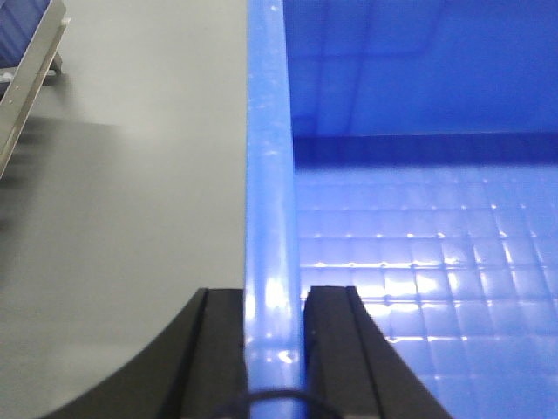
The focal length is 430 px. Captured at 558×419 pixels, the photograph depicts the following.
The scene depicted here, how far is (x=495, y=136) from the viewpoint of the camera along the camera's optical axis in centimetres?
32.7

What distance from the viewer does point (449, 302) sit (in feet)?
0.874

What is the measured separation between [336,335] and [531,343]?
0.248 meters

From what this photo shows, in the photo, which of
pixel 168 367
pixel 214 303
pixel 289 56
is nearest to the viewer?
pixel 168 367

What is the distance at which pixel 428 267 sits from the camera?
0.278 meters

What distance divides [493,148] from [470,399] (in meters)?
0.178

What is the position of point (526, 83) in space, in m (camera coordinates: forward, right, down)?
(0.322, 0.191, -0.080)

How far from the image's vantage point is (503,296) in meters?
0.280

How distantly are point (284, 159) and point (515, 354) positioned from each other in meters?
0.241

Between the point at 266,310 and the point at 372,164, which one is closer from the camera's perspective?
the point at 266,310

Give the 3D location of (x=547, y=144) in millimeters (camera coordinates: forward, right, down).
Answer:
(365, 235, -39)

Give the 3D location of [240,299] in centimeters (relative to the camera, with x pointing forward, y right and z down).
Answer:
(10.6, -0.7, 2.7)

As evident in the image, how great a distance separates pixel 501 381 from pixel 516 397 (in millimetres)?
14

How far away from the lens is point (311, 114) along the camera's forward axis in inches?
12.90

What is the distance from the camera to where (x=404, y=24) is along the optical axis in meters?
0.284

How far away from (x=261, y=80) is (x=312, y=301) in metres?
0.065

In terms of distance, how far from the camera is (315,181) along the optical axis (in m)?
0.327

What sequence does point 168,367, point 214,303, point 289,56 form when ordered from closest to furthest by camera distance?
1. point 168,367
2. point 214,303
3. point 289,56

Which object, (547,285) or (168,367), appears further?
(547,285)

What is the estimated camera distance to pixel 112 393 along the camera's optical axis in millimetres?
70

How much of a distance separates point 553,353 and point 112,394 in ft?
0.949

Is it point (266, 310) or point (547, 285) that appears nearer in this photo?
point (266, 310)

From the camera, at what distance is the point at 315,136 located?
339 millimetres
